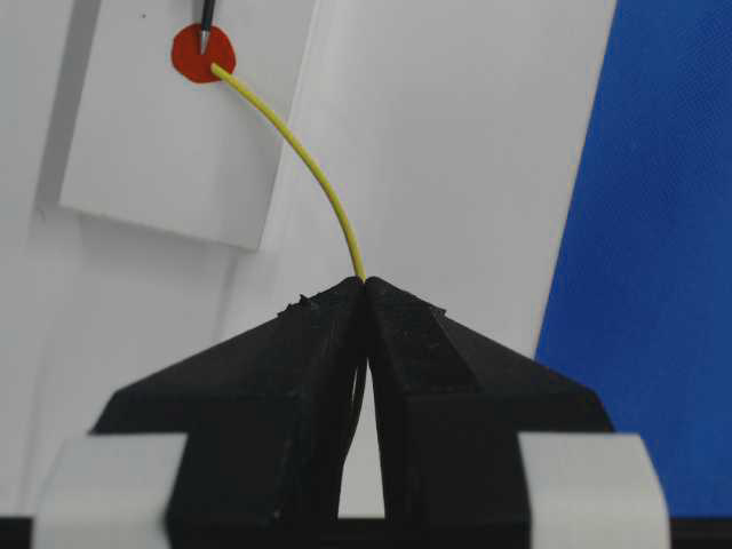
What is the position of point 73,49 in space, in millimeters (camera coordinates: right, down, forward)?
(-80, -63, 209)

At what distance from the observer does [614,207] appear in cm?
23.1

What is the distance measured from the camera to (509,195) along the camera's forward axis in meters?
0.226

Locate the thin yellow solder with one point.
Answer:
(315,169)

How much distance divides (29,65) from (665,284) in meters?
0.205

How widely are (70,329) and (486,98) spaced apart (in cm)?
14.4

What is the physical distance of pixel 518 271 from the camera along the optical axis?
8.94 inches

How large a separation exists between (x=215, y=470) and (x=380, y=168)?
16.6 centimetres

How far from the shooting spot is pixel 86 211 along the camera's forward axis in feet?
0.644

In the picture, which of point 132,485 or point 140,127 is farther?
point 140,127

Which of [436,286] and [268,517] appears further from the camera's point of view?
[436,286]

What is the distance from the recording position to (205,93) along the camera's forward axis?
195 millimetres

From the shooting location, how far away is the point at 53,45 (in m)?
0.208

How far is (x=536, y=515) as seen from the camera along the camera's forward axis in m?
0.062

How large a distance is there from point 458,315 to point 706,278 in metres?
0.083

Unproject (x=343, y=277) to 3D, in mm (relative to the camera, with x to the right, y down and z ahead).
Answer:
(-3, 2, 222)

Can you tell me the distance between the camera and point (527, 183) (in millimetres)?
226

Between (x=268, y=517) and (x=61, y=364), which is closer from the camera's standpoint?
(x=268, y=517)
